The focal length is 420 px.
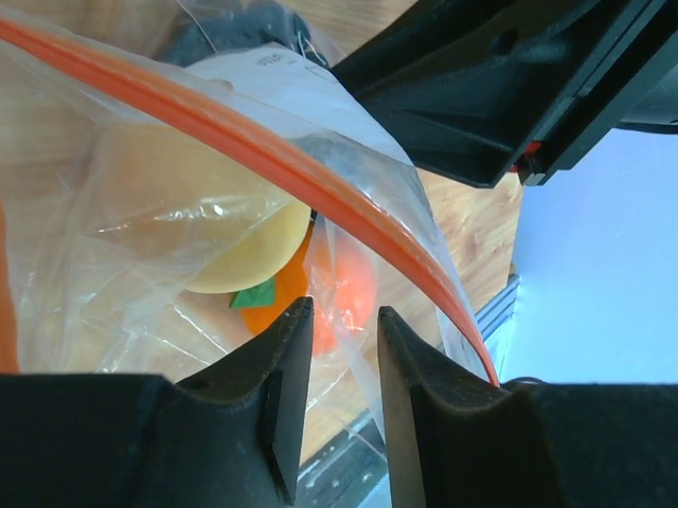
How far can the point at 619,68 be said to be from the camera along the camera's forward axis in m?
0.127

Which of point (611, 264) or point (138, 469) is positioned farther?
point (611, 264)

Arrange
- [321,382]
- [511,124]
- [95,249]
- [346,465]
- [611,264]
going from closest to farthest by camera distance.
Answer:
1. [511,124]
2. [95,249]
3. [321,382]
4. [346,465]
5. [611,264]

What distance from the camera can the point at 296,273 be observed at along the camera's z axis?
0.722ft

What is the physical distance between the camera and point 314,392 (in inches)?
13.21

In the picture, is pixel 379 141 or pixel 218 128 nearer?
pixel 218 128

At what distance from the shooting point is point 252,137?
0.091 meters

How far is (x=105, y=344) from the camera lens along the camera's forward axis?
0.631ft

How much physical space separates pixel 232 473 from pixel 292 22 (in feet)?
0.691

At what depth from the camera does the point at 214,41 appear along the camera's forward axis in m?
0.182

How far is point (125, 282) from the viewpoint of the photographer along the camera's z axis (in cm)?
18.9

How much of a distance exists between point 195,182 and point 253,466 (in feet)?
0.370

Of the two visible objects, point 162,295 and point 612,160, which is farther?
point 612,160

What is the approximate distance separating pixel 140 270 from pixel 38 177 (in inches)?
2.16

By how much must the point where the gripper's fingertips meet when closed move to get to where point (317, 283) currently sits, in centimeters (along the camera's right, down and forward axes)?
(-1.5, -0.5, 7.5)

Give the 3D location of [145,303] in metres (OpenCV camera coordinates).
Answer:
(-0.097, 0.022, 0.199)

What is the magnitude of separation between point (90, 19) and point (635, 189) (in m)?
0.666

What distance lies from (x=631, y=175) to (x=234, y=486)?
68.6 centimetres

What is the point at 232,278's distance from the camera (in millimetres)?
167

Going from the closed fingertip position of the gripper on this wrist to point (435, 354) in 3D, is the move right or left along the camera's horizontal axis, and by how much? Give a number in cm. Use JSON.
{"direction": "right", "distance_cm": 2.2}

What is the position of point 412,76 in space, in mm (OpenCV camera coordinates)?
(24, -64, 144)

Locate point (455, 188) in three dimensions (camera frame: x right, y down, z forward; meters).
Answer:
(0.115, -0.072, 0.434)

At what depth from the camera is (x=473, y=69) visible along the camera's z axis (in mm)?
131

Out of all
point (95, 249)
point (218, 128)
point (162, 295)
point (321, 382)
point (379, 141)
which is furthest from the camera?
point (321, 382)

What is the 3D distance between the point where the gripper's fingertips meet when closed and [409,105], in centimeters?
7.8

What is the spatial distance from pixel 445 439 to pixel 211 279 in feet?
0.444

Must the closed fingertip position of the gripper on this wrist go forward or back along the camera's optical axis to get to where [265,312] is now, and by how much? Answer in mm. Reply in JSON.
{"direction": "forward", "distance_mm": 84}
